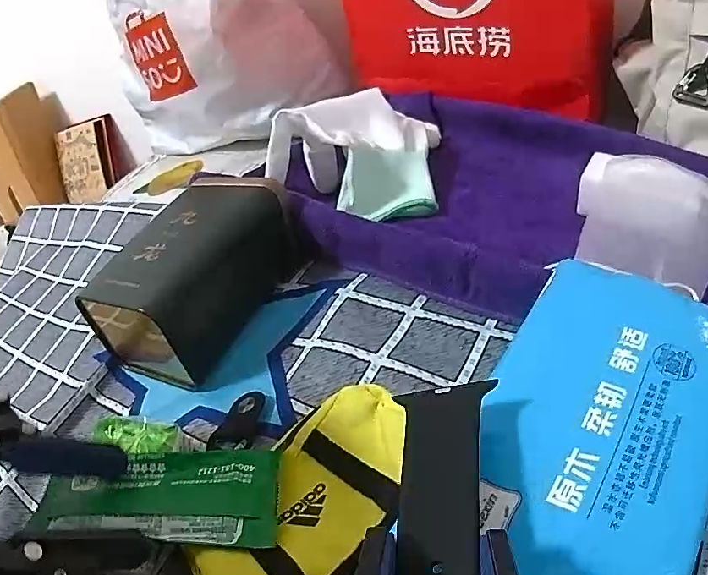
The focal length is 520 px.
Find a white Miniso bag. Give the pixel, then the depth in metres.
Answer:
[189, 15], 0.422 metres

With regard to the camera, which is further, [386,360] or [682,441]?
[386,360]

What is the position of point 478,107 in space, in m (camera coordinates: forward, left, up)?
(0.431, -0.101, 0.162)

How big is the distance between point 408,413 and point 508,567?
5.9 centimetres

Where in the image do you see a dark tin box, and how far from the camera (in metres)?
(189, 277), 0.262 metres

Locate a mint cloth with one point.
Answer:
(388, 180)

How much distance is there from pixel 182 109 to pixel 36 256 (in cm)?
20.8

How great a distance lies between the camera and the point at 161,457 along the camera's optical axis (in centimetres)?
21.6

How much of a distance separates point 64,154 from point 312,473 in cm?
95.4

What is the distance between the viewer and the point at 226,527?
0.176 m

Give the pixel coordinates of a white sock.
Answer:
(342, 134)

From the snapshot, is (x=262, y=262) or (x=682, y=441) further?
(x=262, y=262)

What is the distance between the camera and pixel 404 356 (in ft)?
0.859

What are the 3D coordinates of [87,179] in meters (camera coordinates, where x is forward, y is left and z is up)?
(0.888, 0.504, 0.228)

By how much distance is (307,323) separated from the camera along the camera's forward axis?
29.8cm

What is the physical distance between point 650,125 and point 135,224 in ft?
1.414

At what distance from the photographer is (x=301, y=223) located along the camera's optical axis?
0.323 meters

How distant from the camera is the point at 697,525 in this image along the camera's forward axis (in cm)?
11.2

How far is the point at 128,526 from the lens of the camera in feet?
0.600

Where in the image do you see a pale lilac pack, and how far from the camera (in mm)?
(659, 218), 272 mm

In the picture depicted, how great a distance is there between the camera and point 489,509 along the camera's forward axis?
131 mm

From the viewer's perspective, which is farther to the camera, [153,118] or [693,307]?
[153,118]

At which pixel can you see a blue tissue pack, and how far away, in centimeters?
[629, 446], 13.4 centimeters
